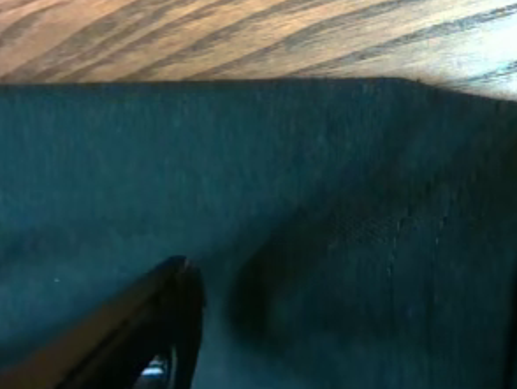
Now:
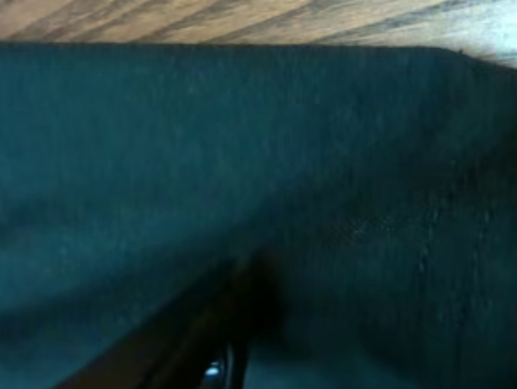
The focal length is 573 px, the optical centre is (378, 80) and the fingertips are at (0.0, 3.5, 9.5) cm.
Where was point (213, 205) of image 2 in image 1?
[199, 229]
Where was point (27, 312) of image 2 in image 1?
[19, 343]
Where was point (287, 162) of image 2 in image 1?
[266, 186]
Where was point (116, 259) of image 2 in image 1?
[108, 285]
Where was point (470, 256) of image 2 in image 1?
[429, 259]
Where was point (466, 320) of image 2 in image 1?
[431, 316]
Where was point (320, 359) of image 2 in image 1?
[306, 365]
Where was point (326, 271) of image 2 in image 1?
[305, 283]
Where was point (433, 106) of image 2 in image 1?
[395, 129]
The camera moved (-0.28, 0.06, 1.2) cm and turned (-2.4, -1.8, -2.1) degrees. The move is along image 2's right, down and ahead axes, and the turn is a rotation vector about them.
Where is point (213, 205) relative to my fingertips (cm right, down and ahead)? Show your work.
Same point in image 1: (199, 229)
Lens distortion: small
Corrected for the turn = (199, 229) rotated by (2.4, 1.8, 2.1) degrees = (215, 196)
Parallax in y = 196 - 205 = -9 px, too small to triangulate
Depth ~ 12.8 cm
Right of the camera = (x - centre x) * depth / focal length = (213 - 378) * 12.8 / 573 = -3.7 cm
Down from the camera = (y - centre y) * depth / focal length = (205 - 80) * 12.8 / 573 = 2.8 cm
Offset = (right, down, depth) - fingertips = (-3.7, 2.8, 12.8) - (0.0, 3.5, 9.5) = (-3.7, -0.7, 3.3) cm
Between the fingers? no
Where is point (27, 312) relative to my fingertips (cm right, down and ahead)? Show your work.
Same point in image 1: (19, 343)
Lens distortion: small
Corrected for the turn = (19, 343) rotated by (2.4, 1.8, 2.1) degrees = (41, 297)
Parallax in y = 297 - 312 = -15 px
Pixels from centre = 297 - 80 = 217 px
Depth = (focal length * move down - pixels from centre * move ahead) / parallax = (573 * 0.06 - 217 * 1.2) / (-15) = (34.38 - 260.4) / (-15) = -226.02 / (-15) = 15.1 cm
Right of the camera ~ -9.4 cm
Down from the camera ~ 6.2 cm
Offset = (right, down, depth) - fingertips = (-9.4, 6.2, 15.1) - (0.0, 3.5, 9.5) = (-9.4, 2.7, 5.6) cm
Between the fingers? no
